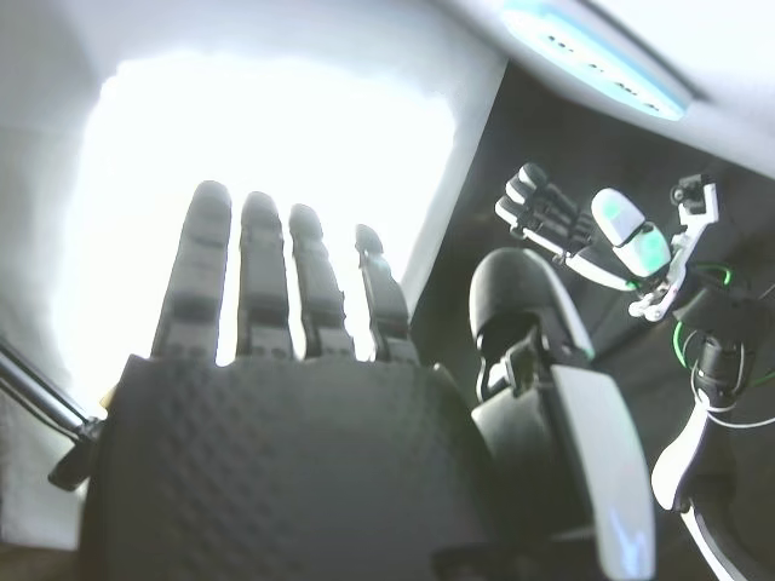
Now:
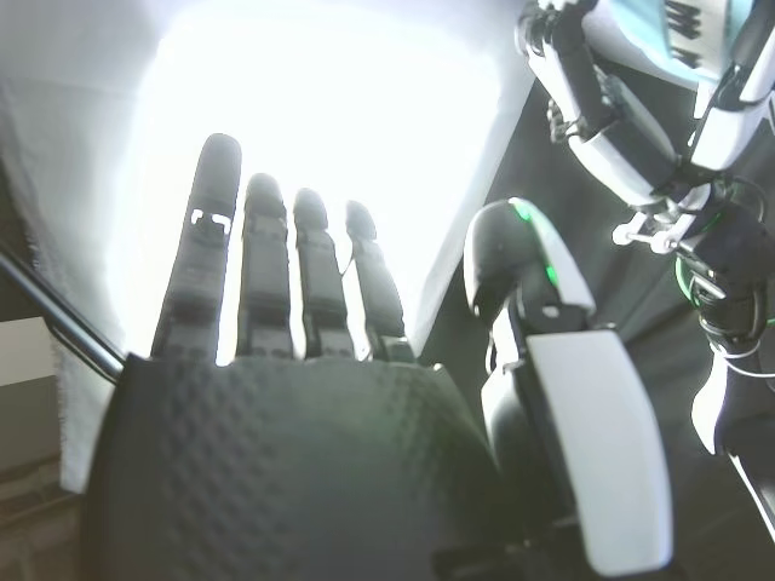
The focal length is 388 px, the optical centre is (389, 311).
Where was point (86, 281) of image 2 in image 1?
[28, 323]
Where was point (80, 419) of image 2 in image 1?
[21, 466]
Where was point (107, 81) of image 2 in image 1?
[48, 123]
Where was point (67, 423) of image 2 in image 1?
[7, 470]
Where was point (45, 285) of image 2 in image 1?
out of view
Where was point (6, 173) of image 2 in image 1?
out of view
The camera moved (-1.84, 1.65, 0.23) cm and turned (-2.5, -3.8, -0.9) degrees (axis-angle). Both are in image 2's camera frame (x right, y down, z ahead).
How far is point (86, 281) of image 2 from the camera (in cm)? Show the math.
Match in image 1: (28, 323)
Lens distortion: too large to triangulate
Depth by eye ≈ 30.8 cm
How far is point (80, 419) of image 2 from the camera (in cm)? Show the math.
Match in image 1: (21, 466)
Lens distortion: too large to triangulate
Depth by eye ≈ 33.0 cm
